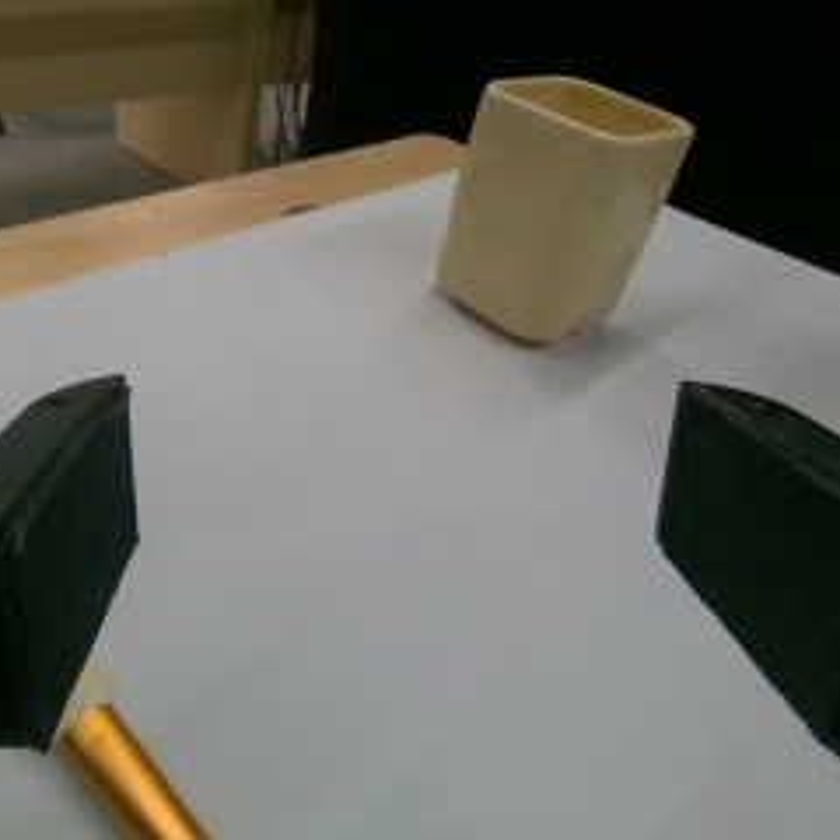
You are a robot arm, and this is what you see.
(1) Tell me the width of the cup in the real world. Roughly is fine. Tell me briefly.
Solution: 10 centimetres or so.
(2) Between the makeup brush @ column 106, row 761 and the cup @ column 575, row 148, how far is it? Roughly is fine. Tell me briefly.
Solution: Looks like 30 centimetres.
